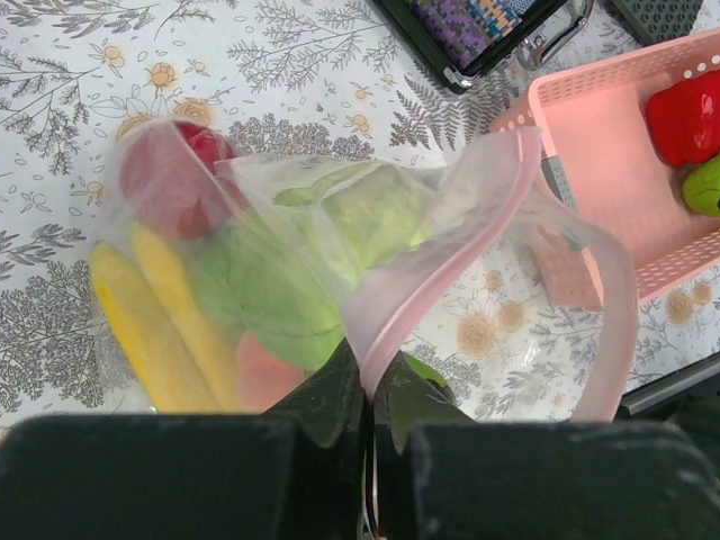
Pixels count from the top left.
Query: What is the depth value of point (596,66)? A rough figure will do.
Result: approximately 0.41 m
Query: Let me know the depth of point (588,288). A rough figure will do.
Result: approximately 0.41 m
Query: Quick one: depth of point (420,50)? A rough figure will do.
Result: approximately 0.44 m
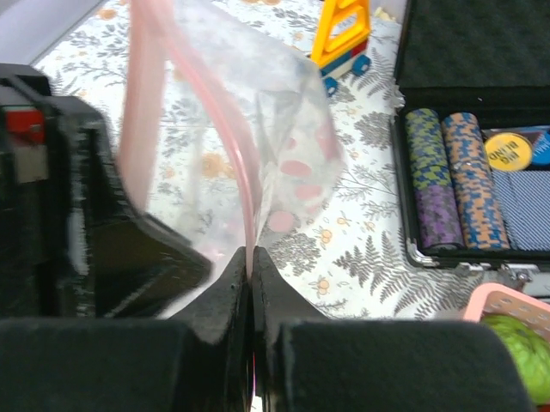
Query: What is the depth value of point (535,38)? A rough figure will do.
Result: approximately 0.43 m
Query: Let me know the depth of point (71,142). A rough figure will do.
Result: approximately 0.10 m
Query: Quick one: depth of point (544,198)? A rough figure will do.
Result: approximately 0.42 m
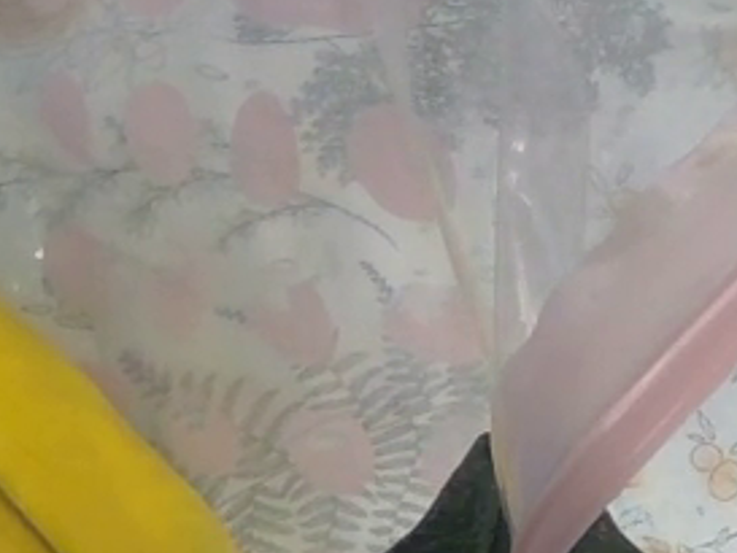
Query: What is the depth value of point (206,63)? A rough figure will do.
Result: approximately 0.35 m
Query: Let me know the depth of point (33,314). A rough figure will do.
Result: approximately 0.34 m
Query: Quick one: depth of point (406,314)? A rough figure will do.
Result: approximately 0.34 m
